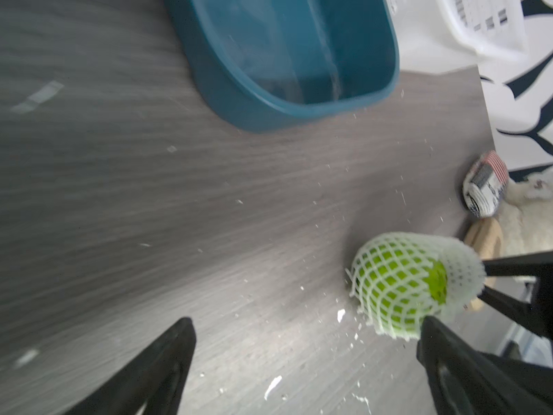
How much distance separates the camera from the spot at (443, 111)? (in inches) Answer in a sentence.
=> From where the picture was taken, the spot at (443, 111) is about 13.6 inches away.
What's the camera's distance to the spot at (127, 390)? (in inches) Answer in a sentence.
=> From where the picture was taken, the spot at (127, 390) is about 2.7 inches away.
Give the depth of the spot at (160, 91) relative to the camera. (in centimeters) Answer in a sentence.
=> Along the camera's viewing axis, the spot at (160, 91) is 15.5 centimeters out.
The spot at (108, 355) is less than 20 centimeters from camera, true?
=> yes
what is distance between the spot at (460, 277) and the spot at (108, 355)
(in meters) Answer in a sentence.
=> Going straight from the spot at (460, 277) to the spot at (108, 355) covers 0.227 meters.
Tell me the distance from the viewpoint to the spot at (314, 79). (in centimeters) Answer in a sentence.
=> The range from the camera to the spot at (314, 79) is 21.2 centimeters.
